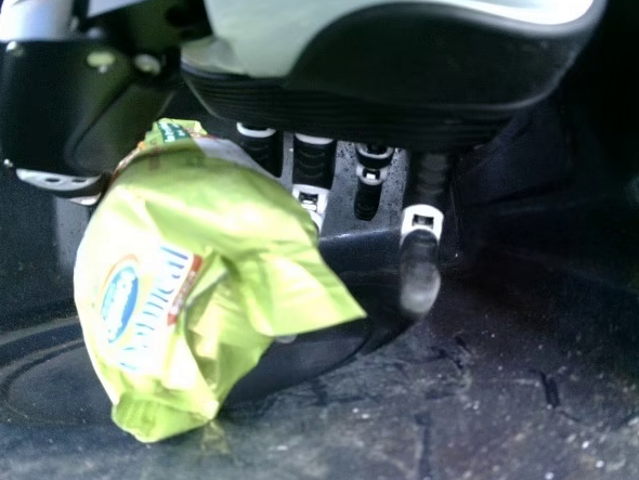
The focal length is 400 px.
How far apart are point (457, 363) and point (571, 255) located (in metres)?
0.039

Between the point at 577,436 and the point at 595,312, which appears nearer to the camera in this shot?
the point at 577,436

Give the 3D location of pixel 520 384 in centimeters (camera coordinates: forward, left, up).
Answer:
(6.4, -3.6, -2.7)

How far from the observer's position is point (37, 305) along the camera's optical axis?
0.761 feet

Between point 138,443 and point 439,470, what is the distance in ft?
0.182

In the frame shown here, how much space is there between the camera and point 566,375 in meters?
0.061

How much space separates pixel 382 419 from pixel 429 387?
0.014 m

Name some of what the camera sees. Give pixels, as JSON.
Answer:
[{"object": "biscuit packet", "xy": [194, 276]}]

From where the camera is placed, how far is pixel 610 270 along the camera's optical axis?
0.216ft

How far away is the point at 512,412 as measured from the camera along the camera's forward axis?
2.18 inches

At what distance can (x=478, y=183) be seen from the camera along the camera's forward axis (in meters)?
0.188

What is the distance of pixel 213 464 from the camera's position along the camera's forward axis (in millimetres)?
58

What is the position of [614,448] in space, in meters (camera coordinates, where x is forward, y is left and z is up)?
(0.037, -0.037, -0.028)

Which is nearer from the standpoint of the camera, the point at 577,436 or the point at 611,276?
the point at 577,436

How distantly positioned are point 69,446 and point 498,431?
0.256ft

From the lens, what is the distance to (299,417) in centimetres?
7.2

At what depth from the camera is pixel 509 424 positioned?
52 millimetres
